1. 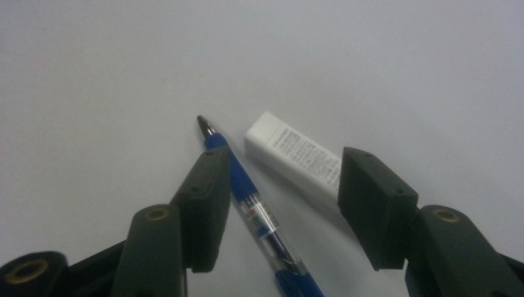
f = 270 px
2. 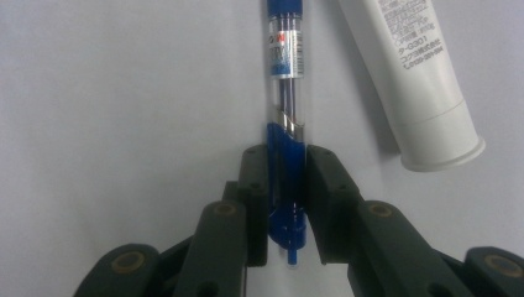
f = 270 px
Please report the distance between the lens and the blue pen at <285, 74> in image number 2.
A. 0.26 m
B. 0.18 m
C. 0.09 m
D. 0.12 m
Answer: C.
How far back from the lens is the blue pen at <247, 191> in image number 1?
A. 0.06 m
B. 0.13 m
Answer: B.
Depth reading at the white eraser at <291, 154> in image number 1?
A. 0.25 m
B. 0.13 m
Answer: B.
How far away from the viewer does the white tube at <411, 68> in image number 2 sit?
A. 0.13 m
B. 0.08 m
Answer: B.
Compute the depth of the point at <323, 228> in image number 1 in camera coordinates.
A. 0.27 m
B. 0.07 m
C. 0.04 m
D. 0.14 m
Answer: D.
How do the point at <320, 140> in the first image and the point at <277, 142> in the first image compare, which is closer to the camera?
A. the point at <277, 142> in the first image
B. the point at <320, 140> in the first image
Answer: A.
